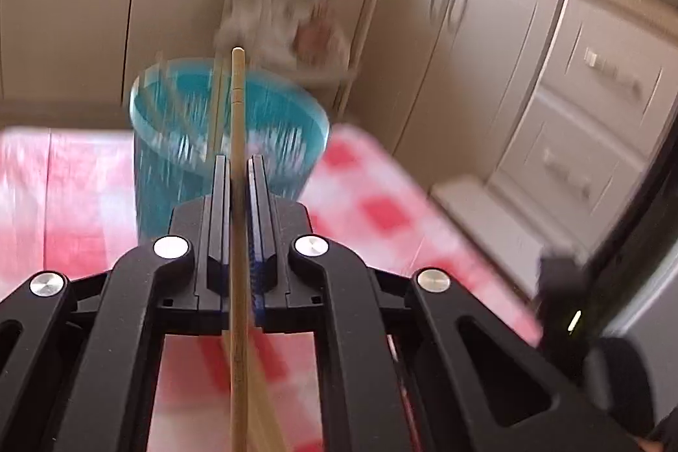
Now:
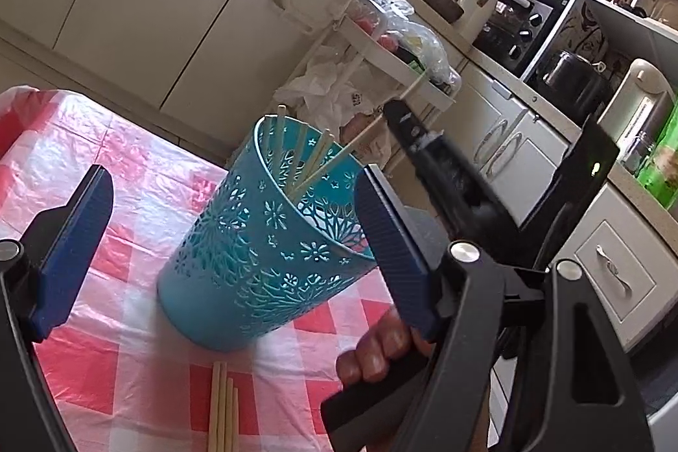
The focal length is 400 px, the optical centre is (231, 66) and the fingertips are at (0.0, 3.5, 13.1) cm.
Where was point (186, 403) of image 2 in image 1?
[204, 372]
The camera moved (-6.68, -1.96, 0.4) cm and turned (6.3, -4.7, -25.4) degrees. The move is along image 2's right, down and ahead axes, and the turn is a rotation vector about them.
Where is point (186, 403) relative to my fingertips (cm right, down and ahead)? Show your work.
Match in image 1: (204, 372)
Lens distortion: too large to triangulate
Depth ≈ 19.9 cm
Right of the camera ≈ -3.1 cm
Down from the camera ≈ 23.1 cm
Offset = (right, down, depth) - fingertips = (-3.1, 23.1, 19.9) - (0.0, 3.5, 13.1) = (-3.1, 19.6, 6.8) cm
Between the fingers? no
